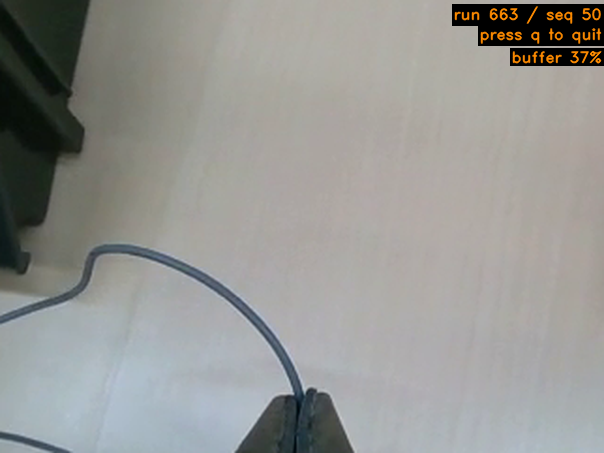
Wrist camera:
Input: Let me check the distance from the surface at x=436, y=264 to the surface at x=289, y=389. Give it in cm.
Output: approx. 6.5 centimeters
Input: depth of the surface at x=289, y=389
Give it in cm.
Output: approx. 23.9 centimeters
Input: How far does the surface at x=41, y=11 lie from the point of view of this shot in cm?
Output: approx. 25.4 centimeters
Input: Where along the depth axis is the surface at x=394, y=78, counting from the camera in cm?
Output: approx. 27.6 centimeters
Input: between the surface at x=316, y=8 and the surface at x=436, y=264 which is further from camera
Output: the surface at x=316, y=8
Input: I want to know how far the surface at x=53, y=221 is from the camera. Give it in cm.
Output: approx. 26.9 centimeters
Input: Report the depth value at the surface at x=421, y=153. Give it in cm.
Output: approx. 26.4 centimeters
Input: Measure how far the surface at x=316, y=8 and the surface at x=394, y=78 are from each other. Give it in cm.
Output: approx. 4.2 centimeters
